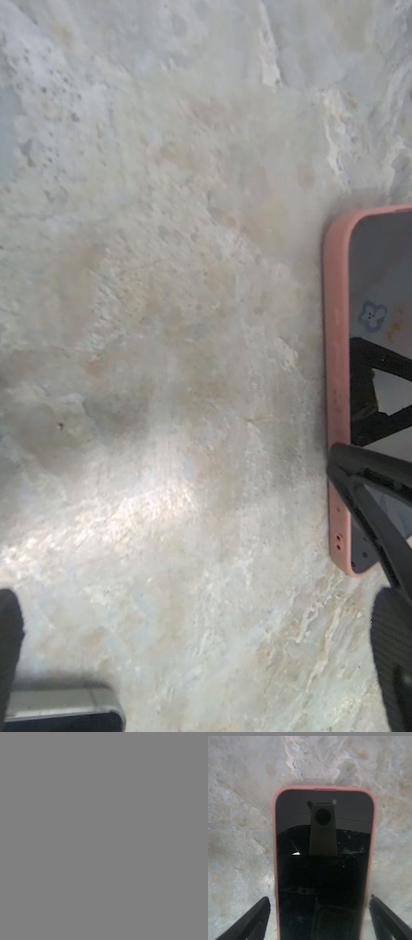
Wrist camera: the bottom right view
The black phone at (x=324, y=859) lies at a distance from the salmon-pink phone case at (x=275, y=842) of about 0.04 m.
The segment joining the spot at pixel (x=211, y=878) and the spot at pixel (x=256, y=917) has a length of 0.07 m.
Along the camera's viewing axis, the salmon-pink phone case at (x=275, y=842) is 0.09 m out.
From the viewpoint of this photo, the black phone at (x=324, y=859) is 0.09 m away.
The camera is separated from the spot at pixel (x=211, y=878) by 0.11 m.
The actual distance between the spot at pixel (x=321, y=857) and the spot at pixel (x=259, y=832) is close to 0.06 m.
Checking the spot at pixel (x=259, y=832) against the spot at pixel (x=256, y=917), the farther from the camera turns out to be the spot at pixel (x=259, y=832).
